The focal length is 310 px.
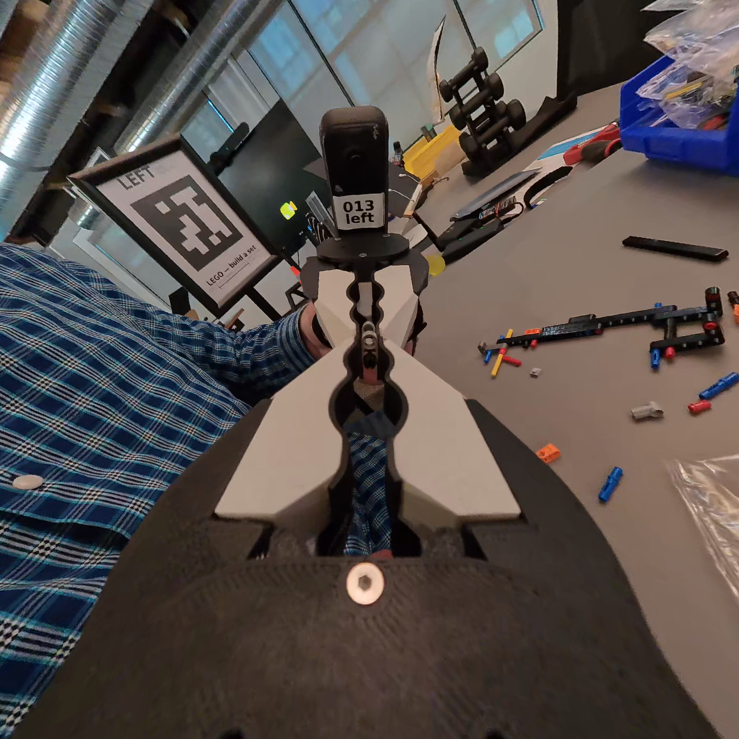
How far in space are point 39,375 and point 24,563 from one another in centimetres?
11.1

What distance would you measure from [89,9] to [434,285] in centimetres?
340.8

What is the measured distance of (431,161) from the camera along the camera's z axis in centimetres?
160.3

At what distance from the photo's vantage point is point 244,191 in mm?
3360

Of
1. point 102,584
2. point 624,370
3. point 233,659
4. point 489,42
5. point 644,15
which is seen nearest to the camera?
point 233,659

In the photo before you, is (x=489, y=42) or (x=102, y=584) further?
(x=489, y=42)

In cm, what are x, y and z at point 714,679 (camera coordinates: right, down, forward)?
(14.5, 13.0, 13.0)

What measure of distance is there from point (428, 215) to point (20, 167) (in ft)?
12.300

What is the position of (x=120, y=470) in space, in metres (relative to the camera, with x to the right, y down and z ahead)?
(-0.151, 0.061, 0.187)

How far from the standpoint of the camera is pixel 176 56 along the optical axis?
327.4 centimetres

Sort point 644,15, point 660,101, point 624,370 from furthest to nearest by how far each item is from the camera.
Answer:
point 644,15 > point 660,101 > point 624,370

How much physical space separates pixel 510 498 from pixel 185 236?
75.6 cm

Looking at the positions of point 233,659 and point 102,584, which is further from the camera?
point 102,584

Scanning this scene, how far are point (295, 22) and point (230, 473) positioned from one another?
5.573 metres

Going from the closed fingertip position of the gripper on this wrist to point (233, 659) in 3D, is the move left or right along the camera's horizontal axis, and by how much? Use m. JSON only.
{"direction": "left", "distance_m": 0.019}

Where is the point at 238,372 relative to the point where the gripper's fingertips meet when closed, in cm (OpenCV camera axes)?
(-17.0, 1.9, 24.9)

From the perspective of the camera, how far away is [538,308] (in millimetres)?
366

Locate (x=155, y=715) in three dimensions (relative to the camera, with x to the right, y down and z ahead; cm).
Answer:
(-2.6, 4.2, 3.7)

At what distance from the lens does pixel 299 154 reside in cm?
317.0

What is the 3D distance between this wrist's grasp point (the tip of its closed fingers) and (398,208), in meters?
0.829

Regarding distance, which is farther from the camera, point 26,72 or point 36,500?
point 26,72

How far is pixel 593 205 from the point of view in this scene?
45.0 cm

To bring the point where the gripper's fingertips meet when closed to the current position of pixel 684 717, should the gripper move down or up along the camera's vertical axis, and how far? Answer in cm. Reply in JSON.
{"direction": "down", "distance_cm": 6.0}

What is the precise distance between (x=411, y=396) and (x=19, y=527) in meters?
0.189

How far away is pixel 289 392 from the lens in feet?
0.317

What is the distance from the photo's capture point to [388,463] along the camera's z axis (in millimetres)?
76

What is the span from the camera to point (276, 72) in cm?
390.6
